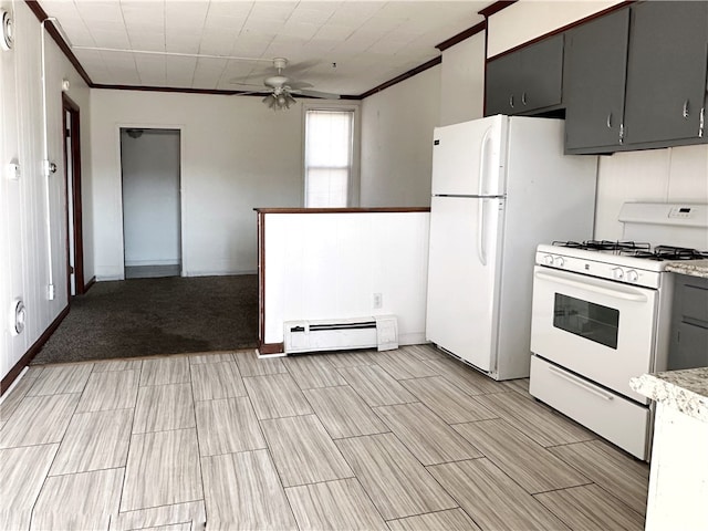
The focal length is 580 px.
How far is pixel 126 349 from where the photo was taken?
14.4 ft

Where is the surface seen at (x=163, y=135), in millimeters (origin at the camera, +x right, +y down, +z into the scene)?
(-2960, -2016, 8953)

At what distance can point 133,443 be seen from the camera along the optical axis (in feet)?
9.28

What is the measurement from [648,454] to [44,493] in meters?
2.62

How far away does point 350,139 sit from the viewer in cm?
836

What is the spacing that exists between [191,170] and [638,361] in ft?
21.3

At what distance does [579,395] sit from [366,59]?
409 cm

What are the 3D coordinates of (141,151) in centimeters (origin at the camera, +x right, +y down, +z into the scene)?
(-328, -176, 889)

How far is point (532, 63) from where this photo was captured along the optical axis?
3.88 meters

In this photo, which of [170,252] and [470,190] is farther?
[170,252]

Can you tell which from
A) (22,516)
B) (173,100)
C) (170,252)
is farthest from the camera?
(170,252)

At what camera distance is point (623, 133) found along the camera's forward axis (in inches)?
121

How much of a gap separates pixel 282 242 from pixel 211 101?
4337mm

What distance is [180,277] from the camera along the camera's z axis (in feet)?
25.9

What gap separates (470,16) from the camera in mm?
4387

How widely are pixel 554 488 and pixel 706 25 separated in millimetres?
2145

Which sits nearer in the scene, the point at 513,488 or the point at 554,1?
the point at 513,488

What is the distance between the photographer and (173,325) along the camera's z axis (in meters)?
5.17

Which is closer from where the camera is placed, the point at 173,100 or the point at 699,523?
the point at 699,523

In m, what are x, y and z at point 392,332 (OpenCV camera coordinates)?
(0.30, 0.52, 4.51)

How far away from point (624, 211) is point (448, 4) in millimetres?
1946

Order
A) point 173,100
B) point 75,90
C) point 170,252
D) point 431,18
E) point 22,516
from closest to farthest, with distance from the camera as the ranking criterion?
point 22,516
point 431,18
point 75,90
point 173,100
point 170,252

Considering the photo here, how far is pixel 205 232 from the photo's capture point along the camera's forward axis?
8.02 metres
